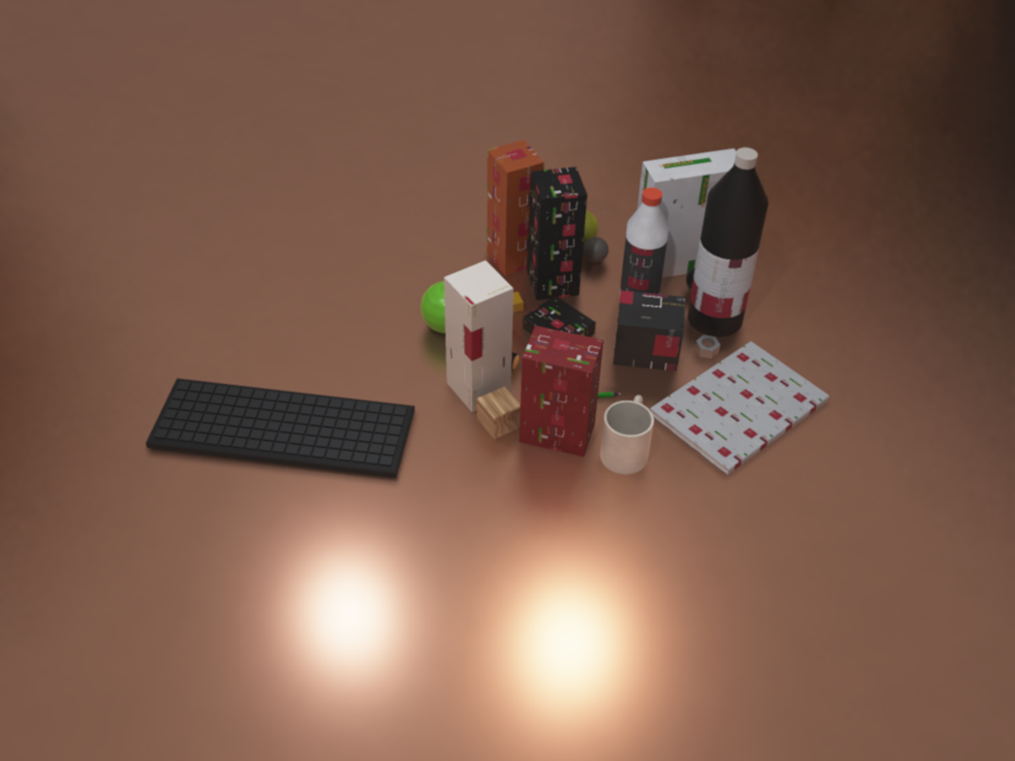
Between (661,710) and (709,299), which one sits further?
(709,299)

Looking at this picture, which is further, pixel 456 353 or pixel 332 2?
pixel 332 2

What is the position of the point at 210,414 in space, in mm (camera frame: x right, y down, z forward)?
(-425, 49, 1673)

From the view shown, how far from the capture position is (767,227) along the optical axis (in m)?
2.028

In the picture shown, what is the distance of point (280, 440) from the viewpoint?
5.381 ft

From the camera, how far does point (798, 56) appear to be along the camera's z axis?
2438mm

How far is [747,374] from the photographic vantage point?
1759 mm

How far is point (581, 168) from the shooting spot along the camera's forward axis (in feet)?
7.028

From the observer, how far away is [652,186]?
1795 millimetres

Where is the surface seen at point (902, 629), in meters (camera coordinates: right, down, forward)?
(0.493, 0.311, 1.460)

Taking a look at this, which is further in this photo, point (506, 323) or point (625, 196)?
point (625, 196)

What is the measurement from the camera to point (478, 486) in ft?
5.283

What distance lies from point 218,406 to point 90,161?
714 mm

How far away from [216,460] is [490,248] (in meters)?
0.591

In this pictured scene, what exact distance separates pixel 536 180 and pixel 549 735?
828mm

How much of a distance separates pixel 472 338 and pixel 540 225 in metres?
0.267

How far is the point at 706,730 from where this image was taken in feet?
4.458

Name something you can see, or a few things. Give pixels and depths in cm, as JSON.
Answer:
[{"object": "box", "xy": [559, 318], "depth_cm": 181.6}, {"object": "book", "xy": [738, 407], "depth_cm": 171.0}]
